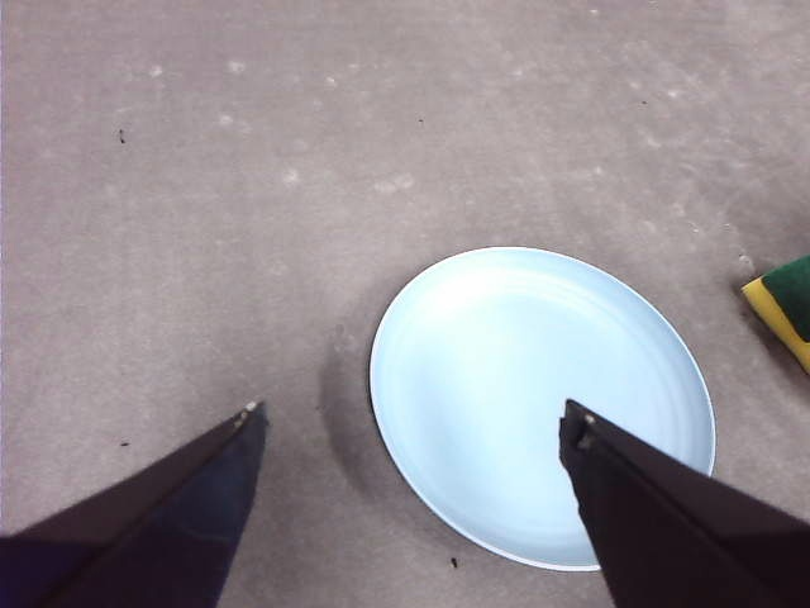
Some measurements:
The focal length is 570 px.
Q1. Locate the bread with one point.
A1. I can't find the bread in this picture.

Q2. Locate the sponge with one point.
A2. [784, 305]

